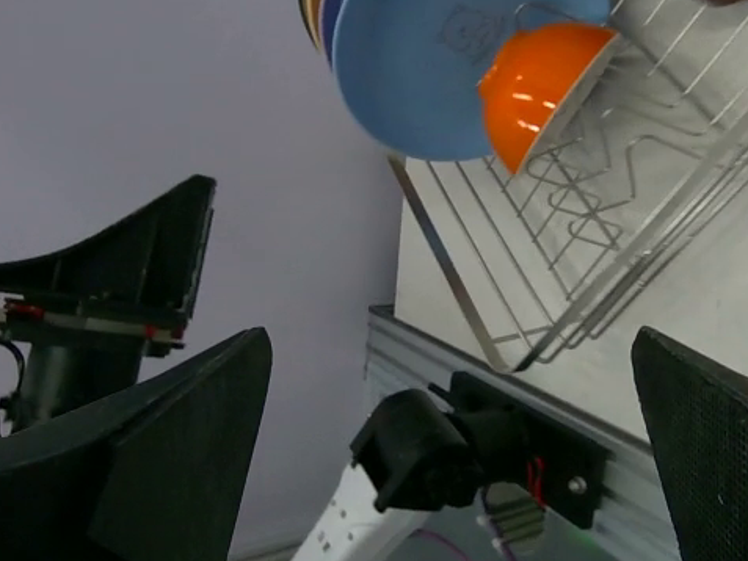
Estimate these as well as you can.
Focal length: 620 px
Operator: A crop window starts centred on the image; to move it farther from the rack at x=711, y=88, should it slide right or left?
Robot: left
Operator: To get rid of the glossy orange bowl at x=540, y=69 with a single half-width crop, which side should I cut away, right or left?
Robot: right
